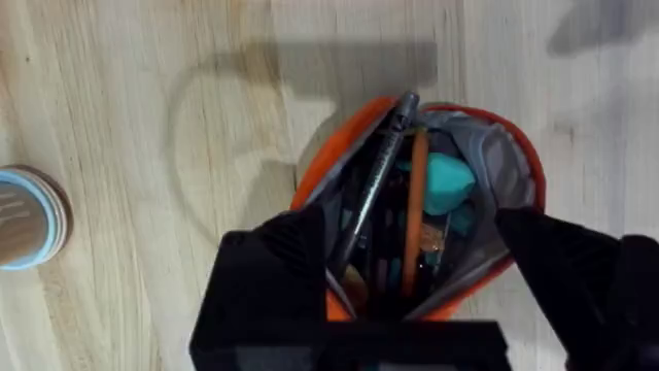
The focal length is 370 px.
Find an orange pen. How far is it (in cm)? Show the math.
Pixel: (417, 206)
Opposite edges: (408, 296), (421, 130)
Size in pixels = sqrt((421 - 408)^2 + (296 - 130)^2) = 167 px
True size ≈ 11.4 cm
Depth = focal length * true size / size in pixels = 370 * 11.4 / 167 = 25.3 cm
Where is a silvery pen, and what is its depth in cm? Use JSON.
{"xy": [375, 186], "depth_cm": 25.0}
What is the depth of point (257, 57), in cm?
27.9
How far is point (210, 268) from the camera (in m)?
0.31
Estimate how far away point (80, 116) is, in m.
0.29
